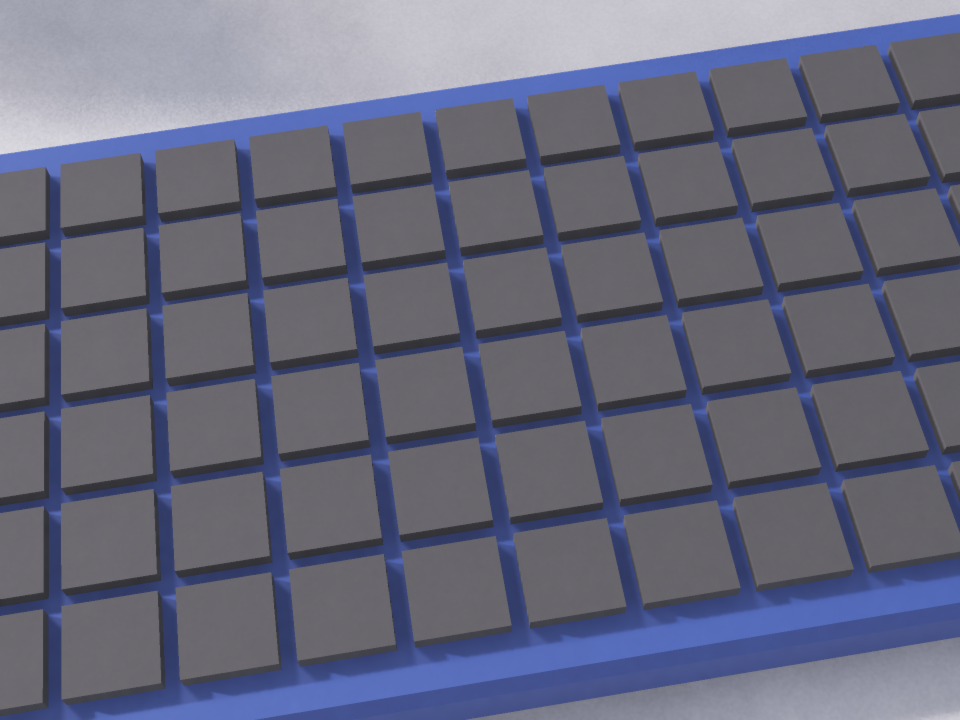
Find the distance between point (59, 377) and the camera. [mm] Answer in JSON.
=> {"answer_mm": 259}
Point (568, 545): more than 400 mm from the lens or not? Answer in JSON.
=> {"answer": false}
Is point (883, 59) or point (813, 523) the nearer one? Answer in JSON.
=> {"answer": "point (813, 523)"}
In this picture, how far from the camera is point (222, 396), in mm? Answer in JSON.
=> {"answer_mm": 252}
